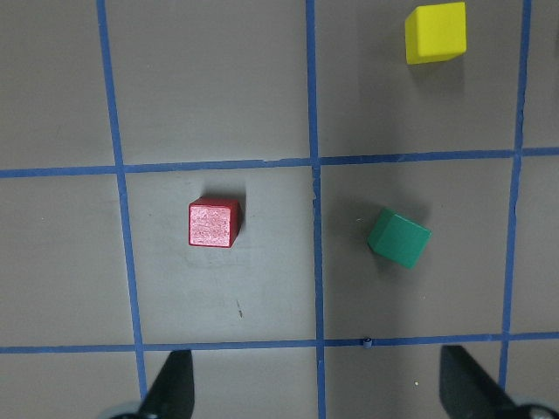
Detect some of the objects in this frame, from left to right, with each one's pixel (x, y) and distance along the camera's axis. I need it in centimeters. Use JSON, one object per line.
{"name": "red block", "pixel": [212, 222], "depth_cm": 45.7}
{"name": "green block", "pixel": [394, 236], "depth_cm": 47.4}
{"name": "yellow block", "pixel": [433, 33], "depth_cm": 42.2}

